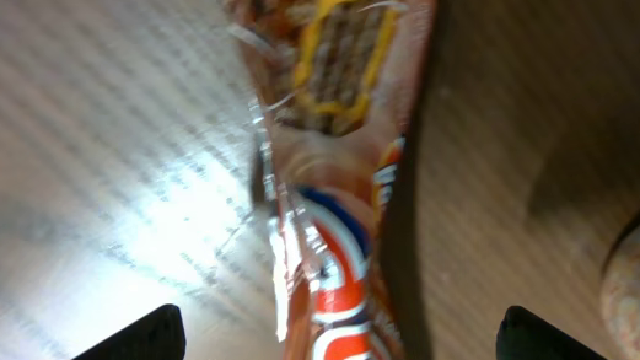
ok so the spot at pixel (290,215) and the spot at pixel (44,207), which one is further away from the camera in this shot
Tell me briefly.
The spot at pixel (44,207) sits farther back.

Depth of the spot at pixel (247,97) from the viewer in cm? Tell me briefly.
The camera is 10.4 cm from the spot at pixel (247,97).

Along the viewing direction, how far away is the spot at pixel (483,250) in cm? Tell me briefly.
11.8 cm, roughly.

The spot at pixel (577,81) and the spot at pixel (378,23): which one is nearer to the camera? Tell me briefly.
The closer one is the spot at pixel (378,23).

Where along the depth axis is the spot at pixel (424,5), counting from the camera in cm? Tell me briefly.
It's about 7.7 cm away.

